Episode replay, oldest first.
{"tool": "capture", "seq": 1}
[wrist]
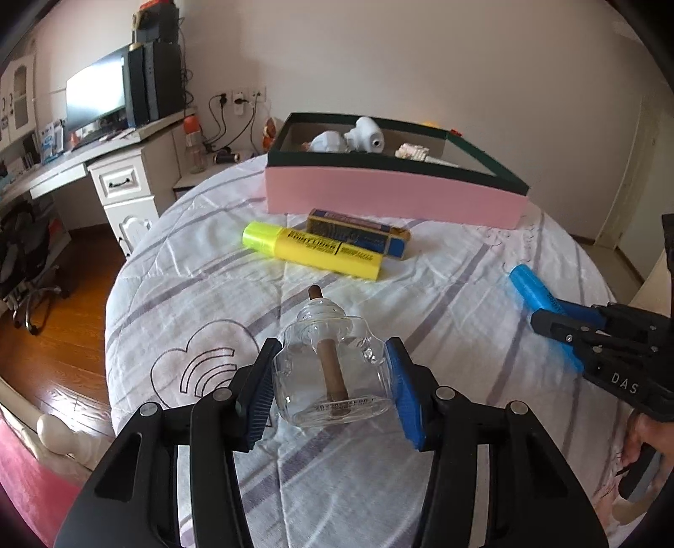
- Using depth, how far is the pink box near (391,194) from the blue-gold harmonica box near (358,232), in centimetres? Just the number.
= 6.3
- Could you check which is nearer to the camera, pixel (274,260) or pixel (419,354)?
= pixel (419,354)
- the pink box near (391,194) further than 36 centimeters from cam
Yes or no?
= No.
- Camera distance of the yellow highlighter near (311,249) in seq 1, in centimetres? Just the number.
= 17.2
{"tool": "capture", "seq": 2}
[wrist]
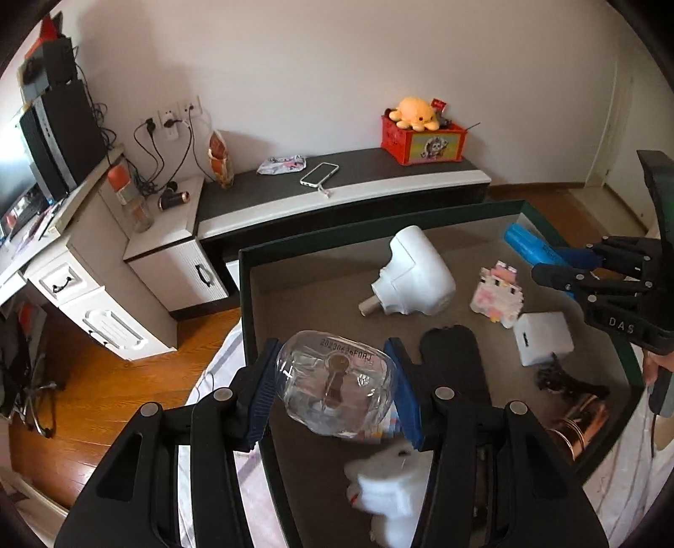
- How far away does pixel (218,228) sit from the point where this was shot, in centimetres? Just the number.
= 76.4
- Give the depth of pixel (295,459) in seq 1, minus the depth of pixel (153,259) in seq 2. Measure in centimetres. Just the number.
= -63.6
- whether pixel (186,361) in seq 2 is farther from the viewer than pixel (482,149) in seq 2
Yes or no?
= No.
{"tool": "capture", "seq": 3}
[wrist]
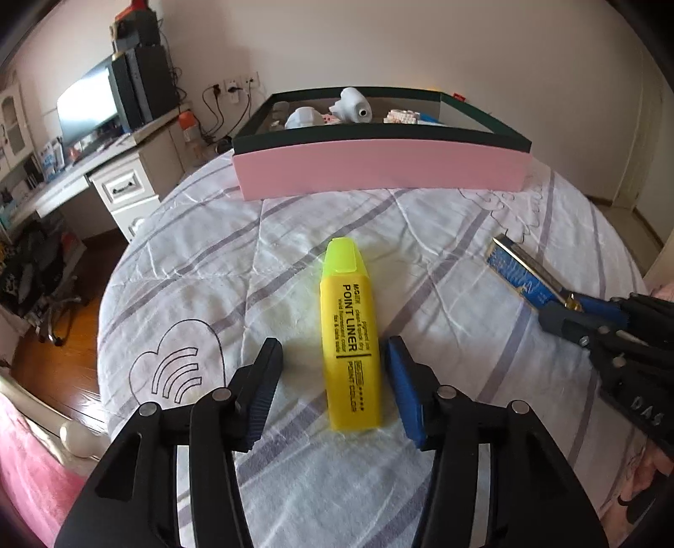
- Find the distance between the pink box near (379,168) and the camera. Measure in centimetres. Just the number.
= 19.7
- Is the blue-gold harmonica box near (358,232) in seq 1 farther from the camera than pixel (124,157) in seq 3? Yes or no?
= No.
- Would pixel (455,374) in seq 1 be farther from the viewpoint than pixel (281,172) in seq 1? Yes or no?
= No.
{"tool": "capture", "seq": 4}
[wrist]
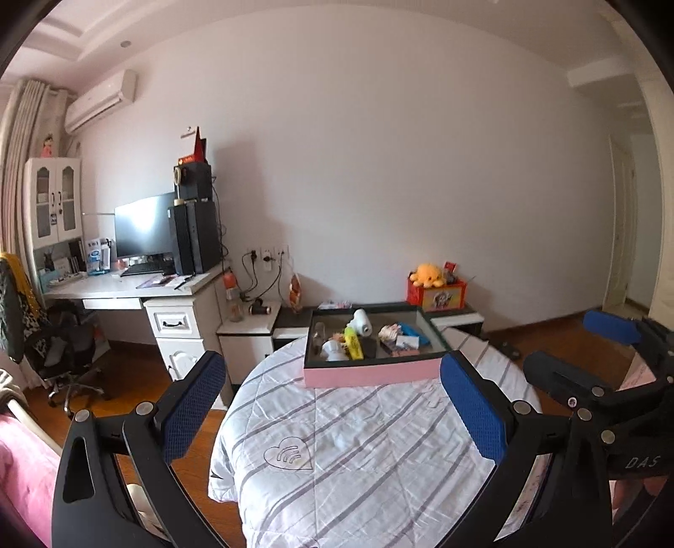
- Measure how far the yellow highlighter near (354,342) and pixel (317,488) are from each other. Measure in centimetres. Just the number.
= 31.2
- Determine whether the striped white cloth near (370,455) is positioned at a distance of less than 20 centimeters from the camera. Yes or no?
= No.
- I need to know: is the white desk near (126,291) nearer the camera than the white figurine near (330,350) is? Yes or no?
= No.
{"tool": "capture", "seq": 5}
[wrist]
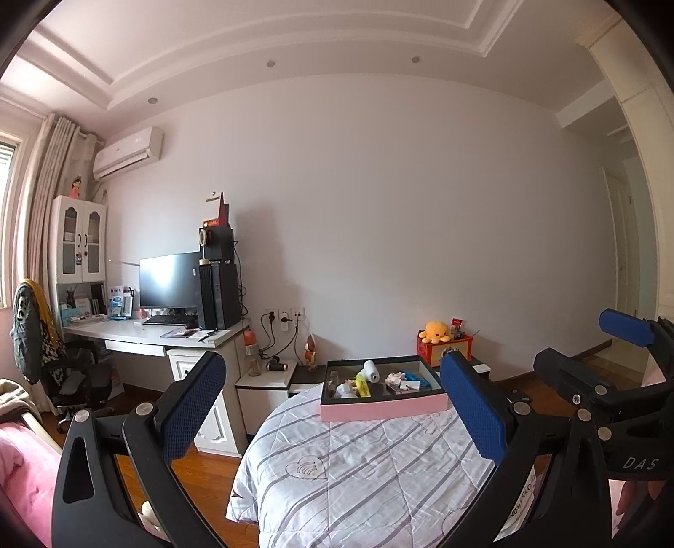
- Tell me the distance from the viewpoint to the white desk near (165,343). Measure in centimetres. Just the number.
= 109.8
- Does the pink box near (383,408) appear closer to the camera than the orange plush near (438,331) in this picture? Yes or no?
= Yes.
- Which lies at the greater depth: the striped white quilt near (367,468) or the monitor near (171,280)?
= monitor
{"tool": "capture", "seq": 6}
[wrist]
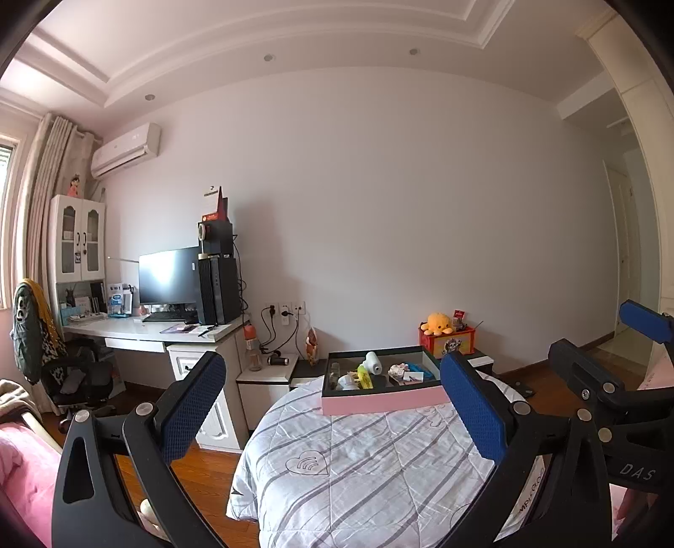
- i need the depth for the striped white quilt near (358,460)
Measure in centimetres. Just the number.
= 33.3
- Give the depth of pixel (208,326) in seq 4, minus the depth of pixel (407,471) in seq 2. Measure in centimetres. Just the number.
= 106.5
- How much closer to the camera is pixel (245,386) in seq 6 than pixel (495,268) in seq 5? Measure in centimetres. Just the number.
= 34.5
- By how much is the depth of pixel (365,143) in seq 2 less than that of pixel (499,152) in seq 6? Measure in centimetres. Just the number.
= 51.7
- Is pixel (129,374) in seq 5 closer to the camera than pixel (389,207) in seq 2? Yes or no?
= No.
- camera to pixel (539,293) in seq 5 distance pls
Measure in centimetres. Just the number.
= 159.3
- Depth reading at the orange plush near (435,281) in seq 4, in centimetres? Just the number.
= 136.9
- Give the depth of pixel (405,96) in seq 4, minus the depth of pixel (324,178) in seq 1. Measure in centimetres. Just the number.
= 108.2
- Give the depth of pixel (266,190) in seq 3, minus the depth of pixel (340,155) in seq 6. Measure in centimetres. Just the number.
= -137.9
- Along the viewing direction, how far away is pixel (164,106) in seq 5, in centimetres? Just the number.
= 155.9
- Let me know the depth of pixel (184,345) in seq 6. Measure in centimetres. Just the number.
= 109.6
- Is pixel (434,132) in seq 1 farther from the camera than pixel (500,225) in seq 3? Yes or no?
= Yes.
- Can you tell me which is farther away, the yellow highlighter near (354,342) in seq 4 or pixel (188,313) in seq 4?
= pixel (188,313) in seq 4
